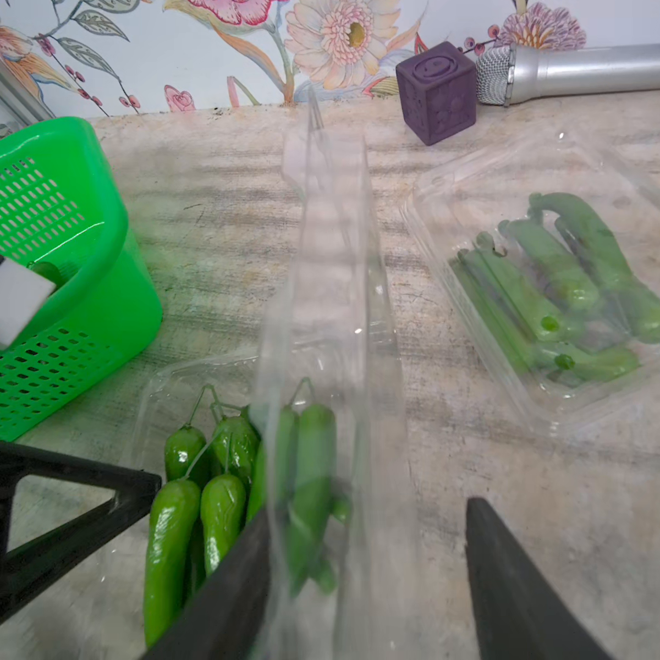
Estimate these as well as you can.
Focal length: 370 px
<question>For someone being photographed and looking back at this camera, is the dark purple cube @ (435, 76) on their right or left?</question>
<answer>left</answer>
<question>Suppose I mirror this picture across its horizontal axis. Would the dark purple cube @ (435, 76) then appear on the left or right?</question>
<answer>right</answer>
